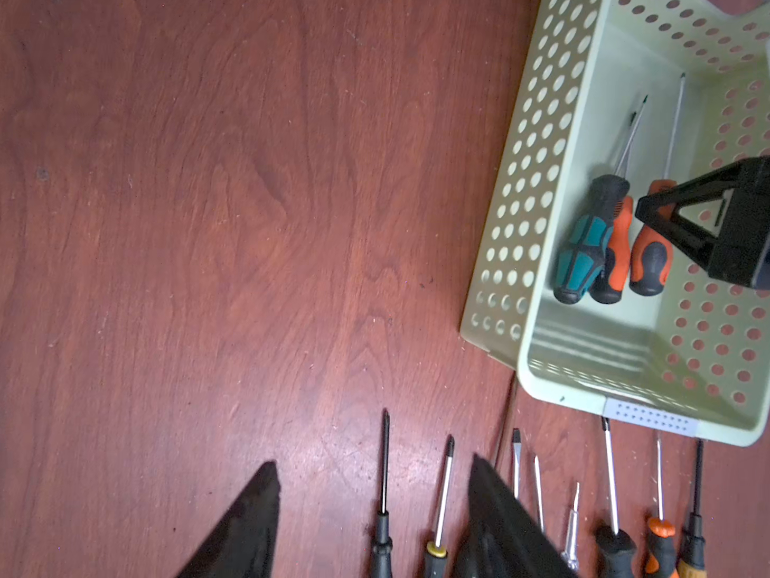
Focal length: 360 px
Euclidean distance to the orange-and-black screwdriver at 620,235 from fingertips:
28 cm
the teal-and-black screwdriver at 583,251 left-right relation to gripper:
right
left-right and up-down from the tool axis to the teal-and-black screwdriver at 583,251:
right: 15 cm, down: 2 cm
